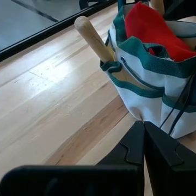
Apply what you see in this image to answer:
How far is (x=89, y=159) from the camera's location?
0.27m

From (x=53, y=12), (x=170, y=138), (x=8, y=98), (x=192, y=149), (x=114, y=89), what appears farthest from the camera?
(x=53, y=12)

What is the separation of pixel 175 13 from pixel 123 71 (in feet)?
0.45

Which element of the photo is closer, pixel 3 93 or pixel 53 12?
pixel 3 93

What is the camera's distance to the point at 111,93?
354 mm

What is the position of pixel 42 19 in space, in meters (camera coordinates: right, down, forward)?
(-0.843, -1.212, 2.870)

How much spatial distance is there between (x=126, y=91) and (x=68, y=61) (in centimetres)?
25.5

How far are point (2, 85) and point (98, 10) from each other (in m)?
0.40

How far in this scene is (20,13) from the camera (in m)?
3.08

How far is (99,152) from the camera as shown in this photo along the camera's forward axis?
0.913 feet

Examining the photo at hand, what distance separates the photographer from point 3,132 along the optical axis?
13.39 inches

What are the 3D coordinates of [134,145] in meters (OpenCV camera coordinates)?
(0.015, 0.019, 0.070)

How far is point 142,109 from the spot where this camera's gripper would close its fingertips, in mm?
139

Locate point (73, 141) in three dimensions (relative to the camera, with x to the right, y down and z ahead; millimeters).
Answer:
(-39, 72, 299)

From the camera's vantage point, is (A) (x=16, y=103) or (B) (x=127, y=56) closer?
(B) (x=127, y=56)

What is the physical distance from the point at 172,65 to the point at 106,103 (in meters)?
0.19

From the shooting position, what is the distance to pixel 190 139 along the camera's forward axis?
0.26m

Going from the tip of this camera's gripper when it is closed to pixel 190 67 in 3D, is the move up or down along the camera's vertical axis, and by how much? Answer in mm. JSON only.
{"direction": "up", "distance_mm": 51}

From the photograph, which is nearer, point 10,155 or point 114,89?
point 10,155

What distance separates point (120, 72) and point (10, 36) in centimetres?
282.0

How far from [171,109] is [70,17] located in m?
0.50

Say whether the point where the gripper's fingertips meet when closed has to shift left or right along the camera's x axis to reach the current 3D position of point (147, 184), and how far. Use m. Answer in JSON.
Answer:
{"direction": "right", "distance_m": 0.040}

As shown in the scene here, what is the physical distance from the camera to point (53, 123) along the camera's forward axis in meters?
0.33

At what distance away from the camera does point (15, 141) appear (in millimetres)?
322

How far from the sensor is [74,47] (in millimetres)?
490

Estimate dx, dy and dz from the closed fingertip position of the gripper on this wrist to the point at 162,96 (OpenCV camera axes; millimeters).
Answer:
(51, -22, 101)

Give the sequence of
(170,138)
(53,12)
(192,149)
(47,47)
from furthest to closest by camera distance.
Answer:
(53,12) → (47,47) → (192,149) → (170,138)
